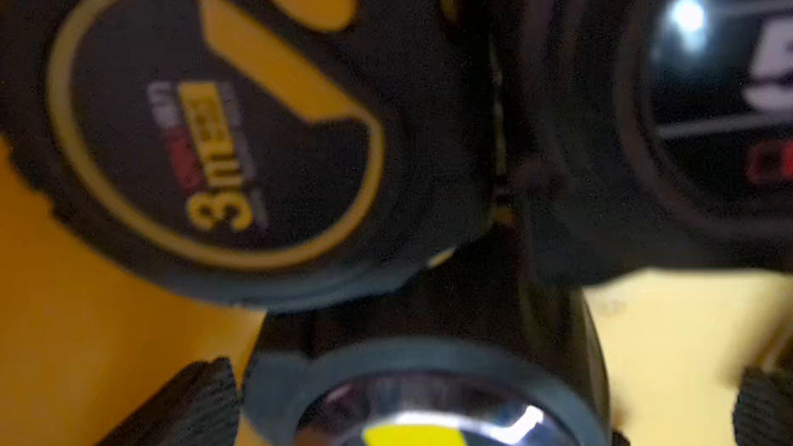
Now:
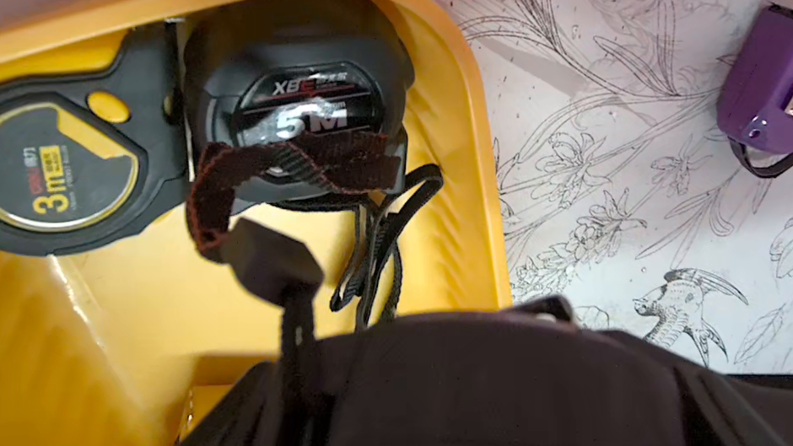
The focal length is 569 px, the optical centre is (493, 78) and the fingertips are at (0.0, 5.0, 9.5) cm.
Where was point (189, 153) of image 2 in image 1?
[497, 128]
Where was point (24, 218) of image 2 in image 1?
[175, 234]
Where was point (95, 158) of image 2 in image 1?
[291, 121]
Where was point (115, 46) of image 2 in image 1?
out of view
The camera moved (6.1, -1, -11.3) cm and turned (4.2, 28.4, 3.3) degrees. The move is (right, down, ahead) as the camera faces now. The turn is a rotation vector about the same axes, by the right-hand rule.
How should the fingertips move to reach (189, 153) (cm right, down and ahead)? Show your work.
In image 1: (497, 128)
Lens distortion: small, but non-square pixels can throw off triangulation
Estimated depth ≈ 17.3 cm
Right of the camera = (x - centre x) × depth / focal length = (189 - 493) × 17.3 / 569 = -9.2 cm
Down from the camera = (y - centre y) × depth / focal length = (153 - 78) × 17.3 / 569 = 2.3 cm
From the fingertips = (right, down, depth) - fingertips = (-9.2, 2.3, 17.3) - (0.0, 5.0, 9.5) = (-9.2, -2.7, 7.8) cm
Between the fingers? no
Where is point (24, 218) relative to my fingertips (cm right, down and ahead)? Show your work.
In image 1: (175, 234)
Lens distortion: small
Without the rotation = (175, 234) rotated by (-4.2, -28.4, -3.3) degrees = (-409, 440)
Parallax in x = -409 - 24 = -433 px
Pixels from centre = -409 - 493 = -902 px
Depth = (focal length × move right - pixels from centre × move ahead) / parallax = (569 × 6.1 - (-902) × (-11.3)) / (-433) = (3470.9 - 10192.6) / (-433) = -6721.7 / (-433) = 15.5 cm
Right of the camera ≈ -12.8 cm
Down from the camera ≈ 3.6 cm
From the fingertips = (right, down, depth) - fingertips = (-12.8, 3.6, 15.5) - (0.0, 5.0, 9.5) = (-12.8, -1.4, 6.0) cm
Between the fingers? no
